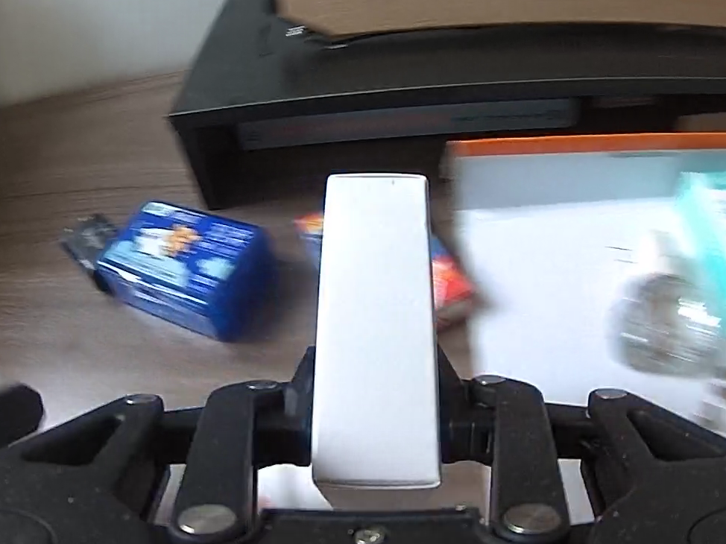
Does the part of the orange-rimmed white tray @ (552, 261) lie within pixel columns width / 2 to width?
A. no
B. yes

B.

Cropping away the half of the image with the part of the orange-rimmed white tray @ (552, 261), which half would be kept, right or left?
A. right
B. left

B.

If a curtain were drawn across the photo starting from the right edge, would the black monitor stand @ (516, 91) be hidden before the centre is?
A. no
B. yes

B.

